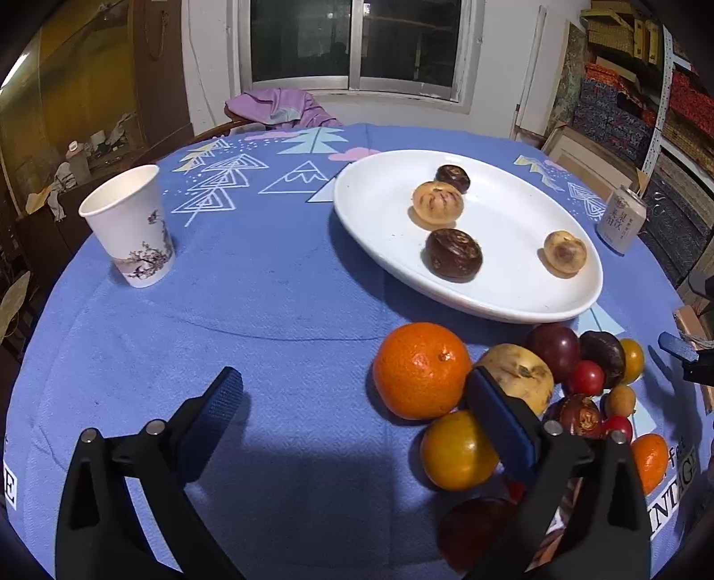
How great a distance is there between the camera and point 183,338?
152mm

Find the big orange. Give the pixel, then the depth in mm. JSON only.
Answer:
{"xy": [422, 370], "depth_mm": 107}

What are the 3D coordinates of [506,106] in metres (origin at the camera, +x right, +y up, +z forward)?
(0.815, 0.989, 1.026)

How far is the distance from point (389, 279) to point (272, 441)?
13.0cm

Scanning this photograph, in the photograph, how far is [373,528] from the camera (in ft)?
0.29

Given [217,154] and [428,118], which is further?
[428,118]

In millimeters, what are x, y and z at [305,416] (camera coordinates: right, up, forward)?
(-24, -62, 127)

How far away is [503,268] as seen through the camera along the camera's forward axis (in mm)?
199

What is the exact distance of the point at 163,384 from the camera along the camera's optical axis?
0.13 m

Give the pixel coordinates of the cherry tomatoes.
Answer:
(586,378)

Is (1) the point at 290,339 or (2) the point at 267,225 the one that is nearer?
(1) the point at 290,339

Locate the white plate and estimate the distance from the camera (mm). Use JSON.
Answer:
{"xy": [384, 214], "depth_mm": 234}

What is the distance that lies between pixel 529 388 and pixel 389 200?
207mm

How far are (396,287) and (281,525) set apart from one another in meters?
0.16

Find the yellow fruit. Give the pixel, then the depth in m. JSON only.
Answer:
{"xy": [460, 451], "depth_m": 0.089}

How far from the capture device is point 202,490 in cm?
9.4

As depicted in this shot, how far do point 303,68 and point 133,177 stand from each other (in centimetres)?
132.2

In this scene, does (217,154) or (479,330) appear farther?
(217,154)

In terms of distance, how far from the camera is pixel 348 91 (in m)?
1.05

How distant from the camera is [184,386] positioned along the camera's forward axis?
0.13 metres

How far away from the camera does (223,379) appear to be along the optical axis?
0.10 metres
